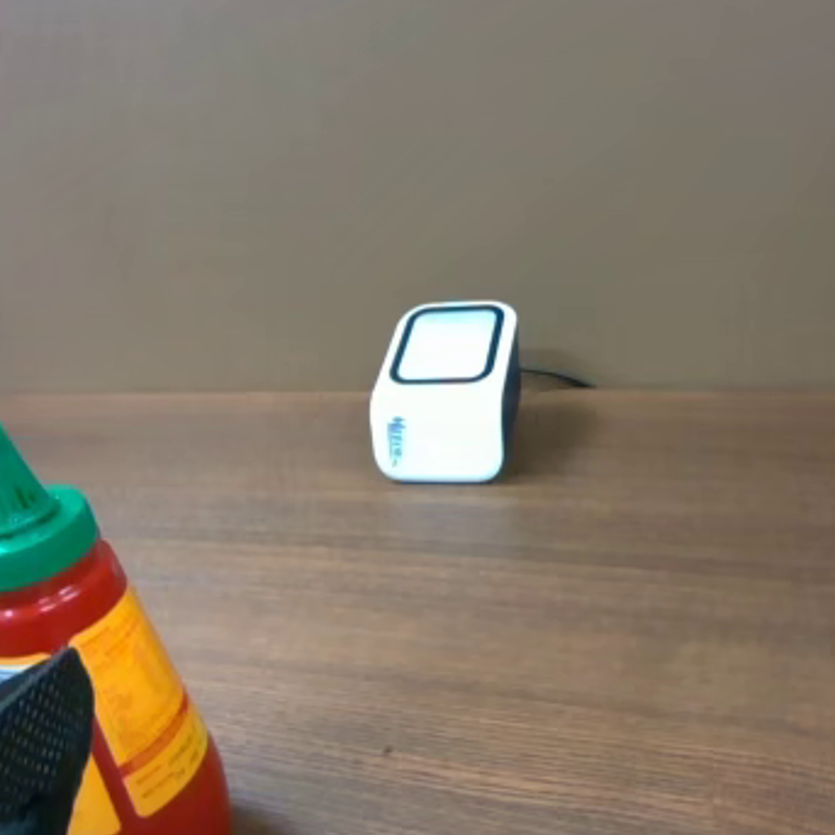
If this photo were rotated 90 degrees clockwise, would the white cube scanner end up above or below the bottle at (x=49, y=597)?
Below.
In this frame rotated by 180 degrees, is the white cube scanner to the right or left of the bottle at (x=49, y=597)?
Left.
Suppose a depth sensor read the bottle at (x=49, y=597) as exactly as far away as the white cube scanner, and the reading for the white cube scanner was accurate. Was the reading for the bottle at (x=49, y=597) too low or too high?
Too high.
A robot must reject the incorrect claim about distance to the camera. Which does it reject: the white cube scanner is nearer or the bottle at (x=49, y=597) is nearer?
The white cube scanner is nearer.
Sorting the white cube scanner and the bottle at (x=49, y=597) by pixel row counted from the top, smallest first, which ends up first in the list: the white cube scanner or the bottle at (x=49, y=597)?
The white cube scanner.
